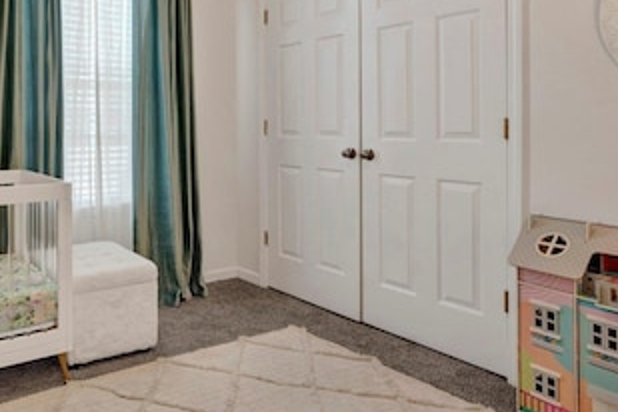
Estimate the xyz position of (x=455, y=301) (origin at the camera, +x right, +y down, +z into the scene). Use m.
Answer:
(0.60, 0.39, 2.74)

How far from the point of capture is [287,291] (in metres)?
3.52

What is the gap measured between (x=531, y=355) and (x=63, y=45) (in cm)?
246

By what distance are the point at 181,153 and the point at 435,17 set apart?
156cm

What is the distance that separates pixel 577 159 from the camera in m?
2.29

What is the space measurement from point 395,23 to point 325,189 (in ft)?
3.15

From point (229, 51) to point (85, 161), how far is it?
121 cm

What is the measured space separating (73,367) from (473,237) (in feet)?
5.85

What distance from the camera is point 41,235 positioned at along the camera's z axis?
2.29m

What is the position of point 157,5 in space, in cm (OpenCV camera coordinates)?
(-87, -115, 305)

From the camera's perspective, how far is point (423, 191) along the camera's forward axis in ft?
9.09

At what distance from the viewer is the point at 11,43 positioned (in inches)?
97.3

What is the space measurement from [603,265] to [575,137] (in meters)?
0.45

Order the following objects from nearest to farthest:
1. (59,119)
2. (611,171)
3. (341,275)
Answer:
(611,171), (59,119), (341,275)

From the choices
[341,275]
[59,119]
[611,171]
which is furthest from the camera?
[341,275]

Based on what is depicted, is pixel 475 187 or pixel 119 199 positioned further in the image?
pixel 119 199

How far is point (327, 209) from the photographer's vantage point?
3222mm

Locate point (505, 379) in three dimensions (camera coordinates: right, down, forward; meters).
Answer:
(0.73, 0.66, 2.58)

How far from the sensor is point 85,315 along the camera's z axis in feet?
7.64

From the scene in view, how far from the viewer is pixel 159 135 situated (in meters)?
3.18

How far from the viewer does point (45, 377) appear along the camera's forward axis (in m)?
2.25

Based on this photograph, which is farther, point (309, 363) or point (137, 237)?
point (137, 237)

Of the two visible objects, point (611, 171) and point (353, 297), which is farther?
point (353, 297)
